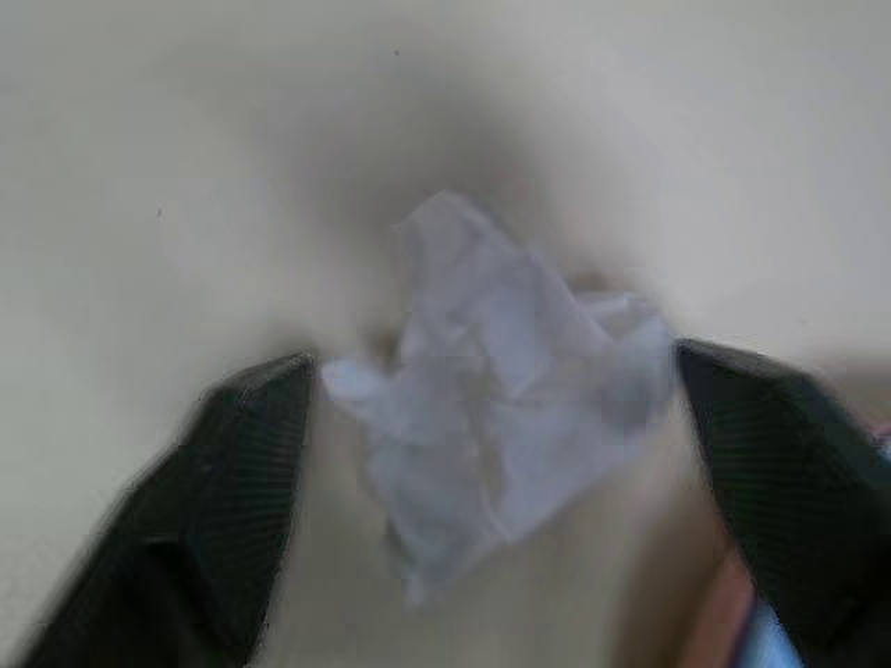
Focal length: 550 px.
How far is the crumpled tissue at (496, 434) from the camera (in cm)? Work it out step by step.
Real size ≈ 4.6 cm
Edge pixels: (362, 359), (589, 486)
Apparent size = √((589 − 362)² + (486 − 359)²) = 260 px
Distance = focal length × real size ÷ apparent size = 550 × 4.6 ÷ 260 = 9.7 cm
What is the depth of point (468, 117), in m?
0.121
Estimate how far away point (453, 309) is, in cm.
10.8
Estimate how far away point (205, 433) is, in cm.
6.7
